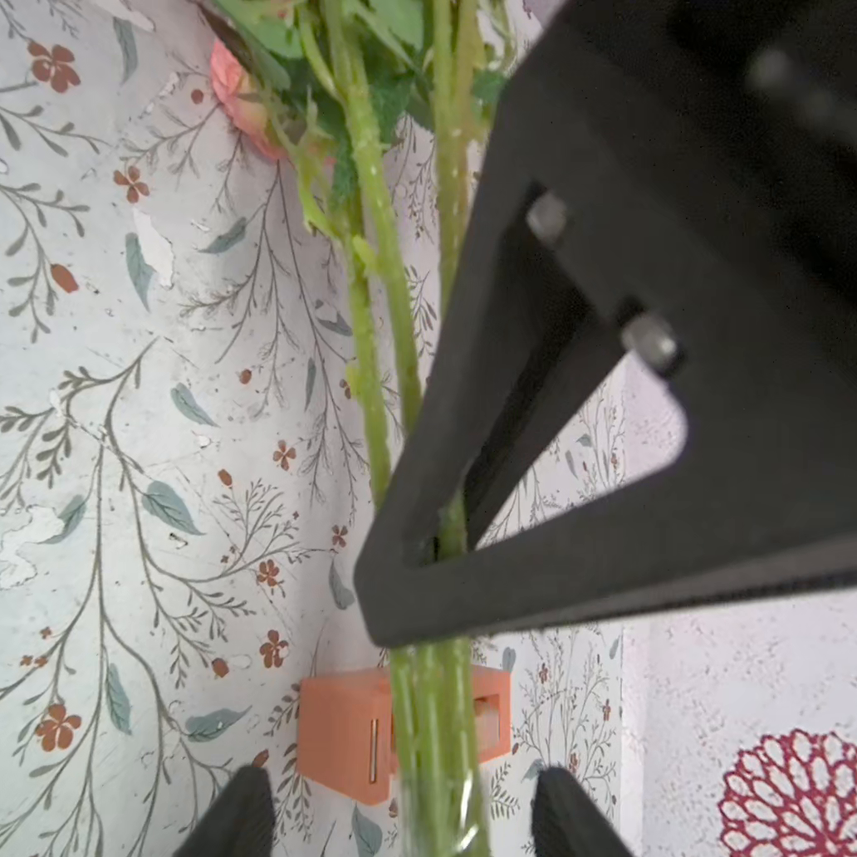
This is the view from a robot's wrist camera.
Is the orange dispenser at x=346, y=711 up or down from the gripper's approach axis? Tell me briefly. The gripper should go down.
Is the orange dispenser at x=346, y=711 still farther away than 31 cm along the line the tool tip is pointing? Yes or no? No
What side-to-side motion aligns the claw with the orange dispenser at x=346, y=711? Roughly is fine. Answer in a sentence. The TCP must translate sideways to align with the orange dispenser at x=346, y=711, by 3 cm to the left.
